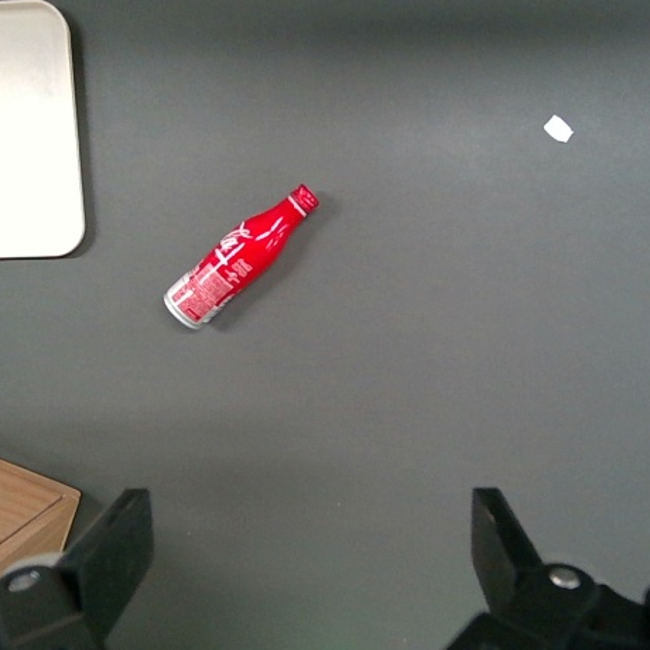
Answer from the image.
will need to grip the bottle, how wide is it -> Roughly 51 mm.
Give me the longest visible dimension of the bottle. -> It comes to about 191 mm.
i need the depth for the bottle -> That's 546 mm.
